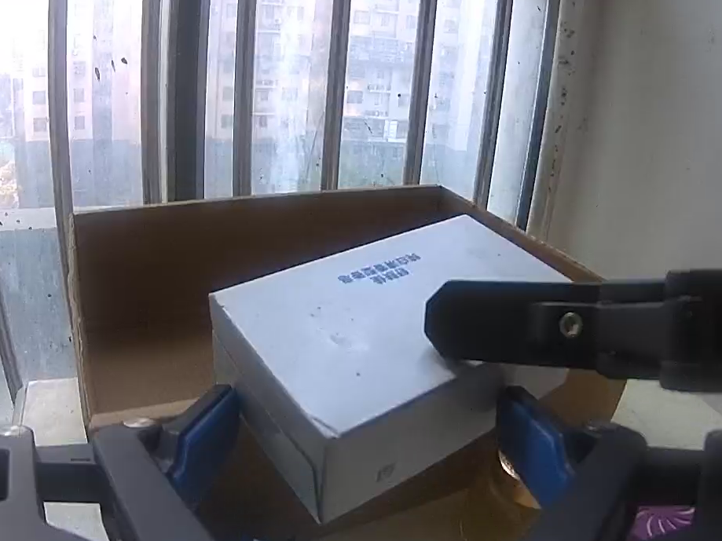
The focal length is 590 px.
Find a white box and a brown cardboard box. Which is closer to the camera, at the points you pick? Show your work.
White box: at (352, 403), depth ≈ 12.6 cm
Brown cardboard box: at (147, 269), depth ≈ 52.2 cm
Comparison: 12.6 < 52.2
Closer to the camera: white box
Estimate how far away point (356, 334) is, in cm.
14.4
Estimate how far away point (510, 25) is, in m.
0.858
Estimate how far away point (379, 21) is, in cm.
79.9
